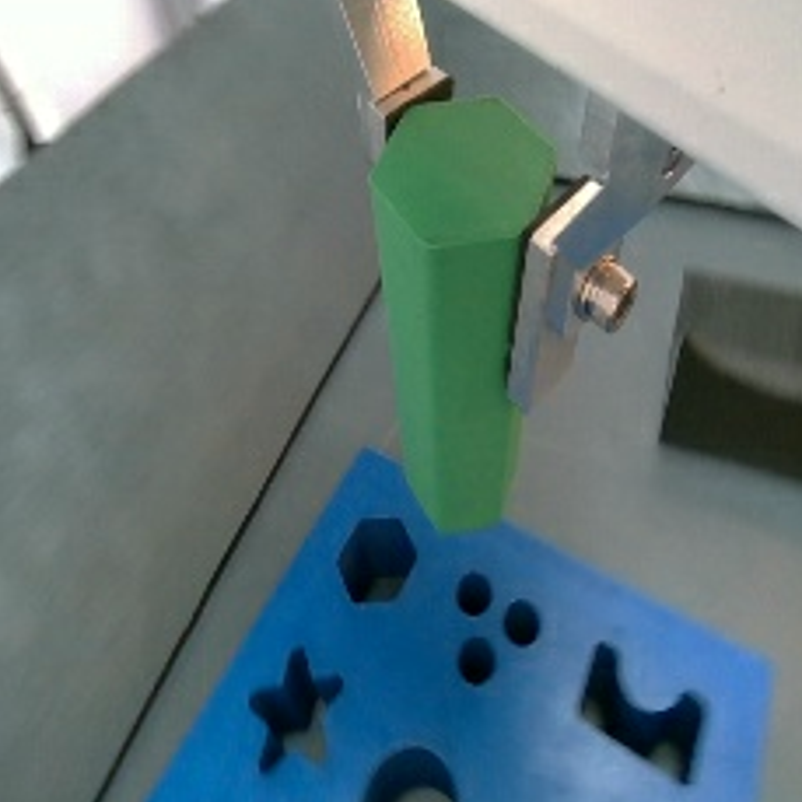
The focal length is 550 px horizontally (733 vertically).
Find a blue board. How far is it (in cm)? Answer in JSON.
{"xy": [569, 712], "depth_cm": 24.5}
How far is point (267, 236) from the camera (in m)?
0.423
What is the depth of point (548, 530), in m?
0.351
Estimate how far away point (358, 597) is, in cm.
32.8
